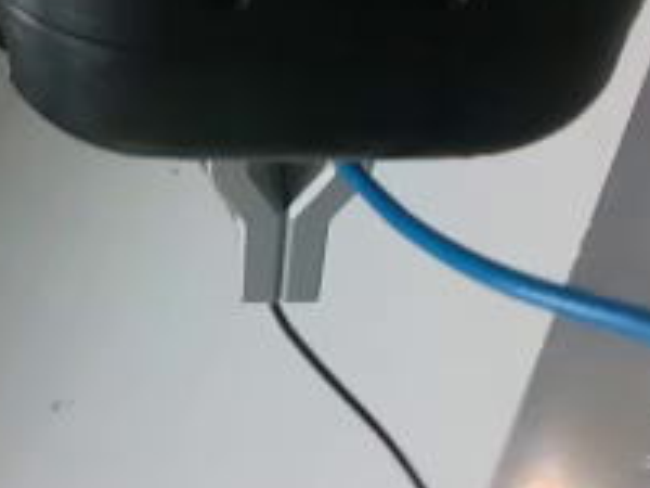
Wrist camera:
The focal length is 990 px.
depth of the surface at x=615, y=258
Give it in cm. 39.3 centimeters
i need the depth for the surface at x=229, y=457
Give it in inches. 47.8 inches
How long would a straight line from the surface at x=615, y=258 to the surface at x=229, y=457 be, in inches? 35.1 inches
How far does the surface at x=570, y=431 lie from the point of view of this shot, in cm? 36.9 centimeters
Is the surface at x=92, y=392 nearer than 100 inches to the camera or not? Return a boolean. True
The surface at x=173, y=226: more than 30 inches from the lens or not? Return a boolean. True
